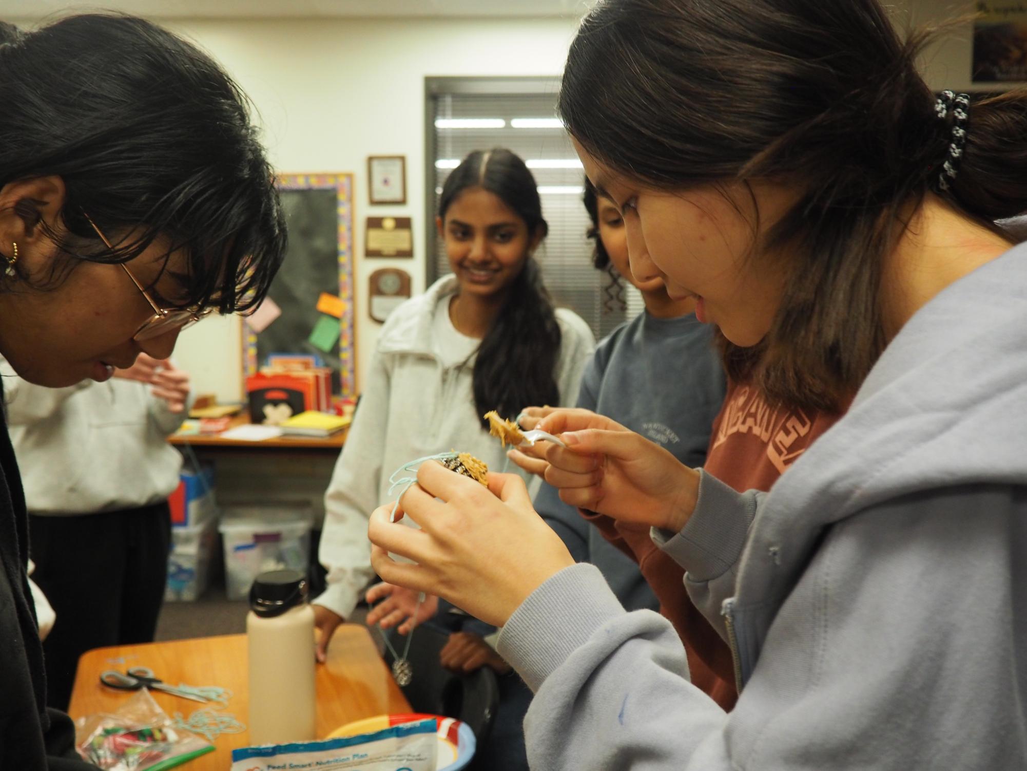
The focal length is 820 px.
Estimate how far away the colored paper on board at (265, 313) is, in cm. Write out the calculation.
Opposite edges: (276, 303), (250, 329)
Actual span parallel to the image plane ≈ 21.7 cm
Span in the image = √((276 - 250)² + (329 - 303)²) = 37 px
Distance = focal length · actual span / span in the image = 820 · 21.7 / 37 = 480.9 cm
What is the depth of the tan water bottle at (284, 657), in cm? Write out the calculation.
Opposite edges: (279, 570), (283, 742)
Actual span parallel to the image plane ≈ 29.1 cm
Span in the image = √((283 - 279)² + (742 - 570)²) = 172 px
Distance = focal length · actual span / span in the image = 820 · 29.1 / 172 = 138.7 cm
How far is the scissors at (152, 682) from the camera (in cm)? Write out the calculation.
Opposite edges: (101, 673), (221, 692)
Actual span parallel to the image plane ≈ 24.2 cm
Span in the image = √((221 - 101)² + (692 - 673)²) = 121 px
Distance = focal length · actual span / span in the image = 820 · 24.2 / 121 = 164.0 cm
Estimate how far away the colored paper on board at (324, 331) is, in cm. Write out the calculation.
Opposite edges: (334, 317), (318, 349)
Actual span parallel to the image plane ≈ 21.7 cm
Span in the image = √((334 - 318)² + (349 - 317)²) = 36 px
Distance = focal length · actual span / span in the image = 820 · 21.7 / 36 = 494.3 cm
